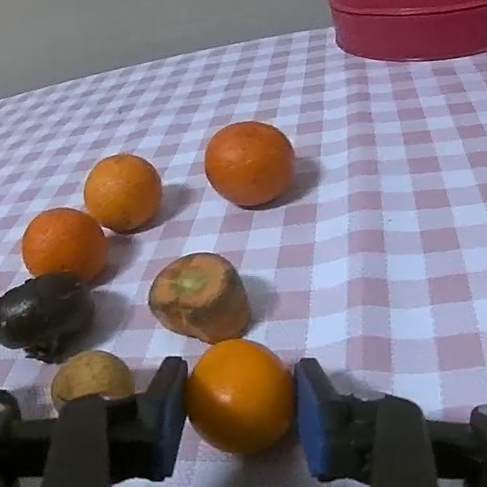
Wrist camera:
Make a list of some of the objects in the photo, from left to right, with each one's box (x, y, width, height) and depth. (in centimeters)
brown potato: [50, 351, 85, 55]; 17.3 cm
brown potato: [149, 254, 101, 90]; 19.5 cm

